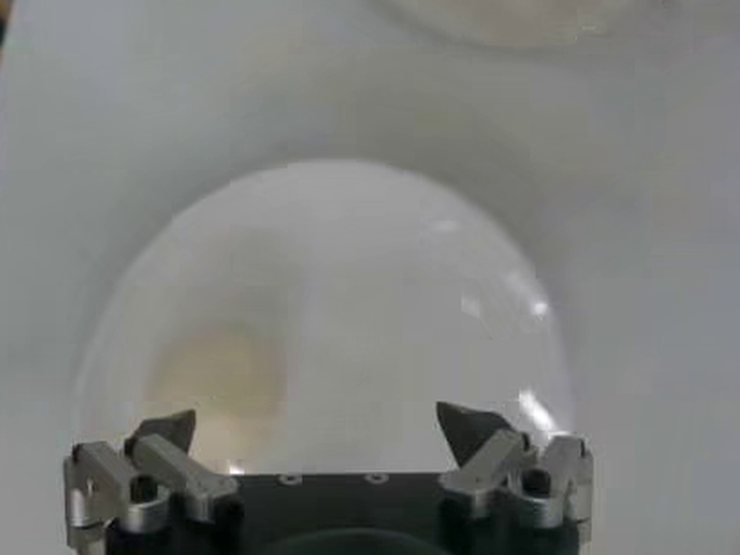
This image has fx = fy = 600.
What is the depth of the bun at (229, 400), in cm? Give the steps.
Actual size: about 8.0 cm
Opposite edges: (172, 351), (269, 435)
Apparent size = sqrt((269 - 172)^2 + (435 - 351)^2) = 128 px
Depth = focal length * actual size / apparent size = 600 * 8.0 / 128 = 37.5 cm
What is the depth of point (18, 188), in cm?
34.2
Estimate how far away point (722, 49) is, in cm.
44.2
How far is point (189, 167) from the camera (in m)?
0.362
